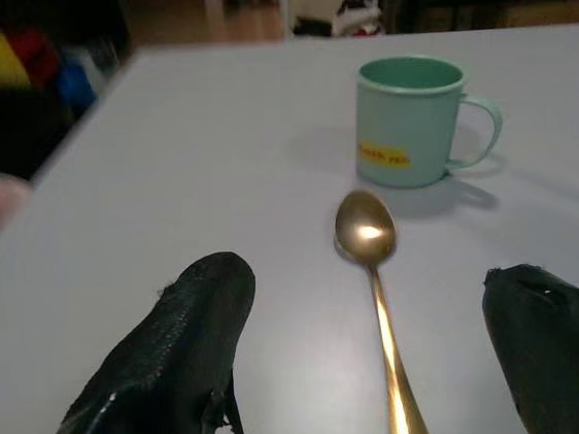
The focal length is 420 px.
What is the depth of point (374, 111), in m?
0.302
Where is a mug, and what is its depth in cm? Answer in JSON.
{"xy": [410, 97], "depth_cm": 28.8}
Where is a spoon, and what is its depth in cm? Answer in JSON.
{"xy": [365, 227], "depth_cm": 28.1}
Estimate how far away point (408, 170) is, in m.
0.326
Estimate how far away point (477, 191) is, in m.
0.334
